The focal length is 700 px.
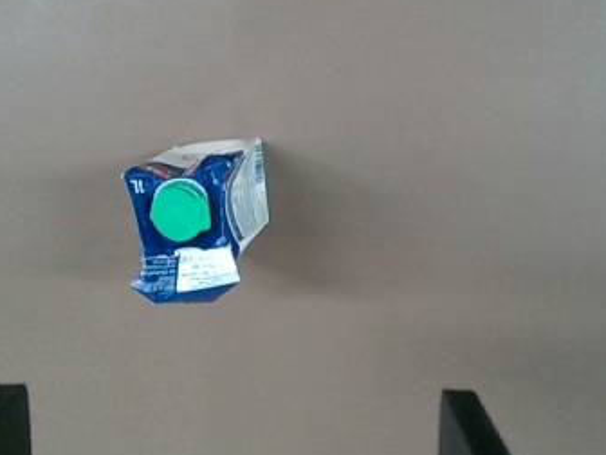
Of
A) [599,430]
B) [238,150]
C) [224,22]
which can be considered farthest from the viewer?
[599,430]

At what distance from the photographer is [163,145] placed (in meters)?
0.568

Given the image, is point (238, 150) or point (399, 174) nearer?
point (238, 150)

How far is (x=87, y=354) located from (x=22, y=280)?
0.084 metres

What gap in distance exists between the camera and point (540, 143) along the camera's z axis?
55.8cm

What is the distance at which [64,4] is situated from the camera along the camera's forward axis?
548mm

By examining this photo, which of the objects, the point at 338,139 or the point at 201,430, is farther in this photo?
the point at 201,430

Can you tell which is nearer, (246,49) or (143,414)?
(246,49)

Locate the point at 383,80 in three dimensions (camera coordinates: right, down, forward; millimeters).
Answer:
(64, -118, 552)

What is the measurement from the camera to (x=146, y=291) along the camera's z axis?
394mm

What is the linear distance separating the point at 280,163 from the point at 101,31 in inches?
7.12

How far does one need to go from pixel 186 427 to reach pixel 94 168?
234 mm

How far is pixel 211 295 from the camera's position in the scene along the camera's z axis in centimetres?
39.7

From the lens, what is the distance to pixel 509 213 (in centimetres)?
57.0

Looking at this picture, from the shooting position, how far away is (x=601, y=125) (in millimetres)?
553

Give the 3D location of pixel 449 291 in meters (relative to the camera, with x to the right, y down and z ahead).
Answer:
(0.120, 0.051, 0.585)

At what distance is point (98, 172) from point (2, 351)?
0.589ft

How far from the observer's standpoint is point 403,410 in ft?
1.989

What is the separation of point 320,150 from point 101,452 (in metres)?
0.324

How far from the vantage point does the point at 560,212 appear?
0.568m

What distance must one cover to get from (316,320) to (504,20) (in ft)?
0.939

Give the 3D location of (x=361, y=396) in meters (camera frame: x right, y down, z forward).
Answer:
(0.049, 0.140, 0.605)

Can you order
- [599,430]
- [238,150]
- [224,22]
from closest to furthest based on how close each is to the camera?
1. [238,150]
2. [224,22]
3. [599,430]
